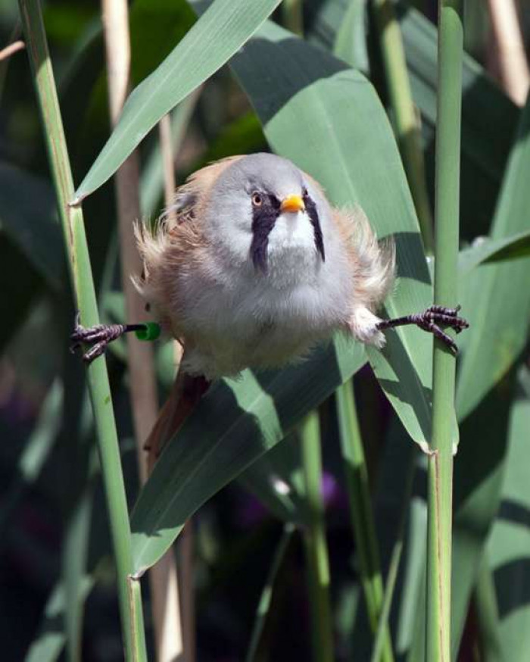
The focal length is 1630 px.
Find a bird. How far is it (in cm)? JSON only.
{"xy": [262, 271], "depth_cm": 36.0}
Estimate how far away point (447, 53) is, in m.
0.297
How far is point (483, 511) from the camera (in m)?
0.394
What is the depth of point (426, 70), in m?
0.426
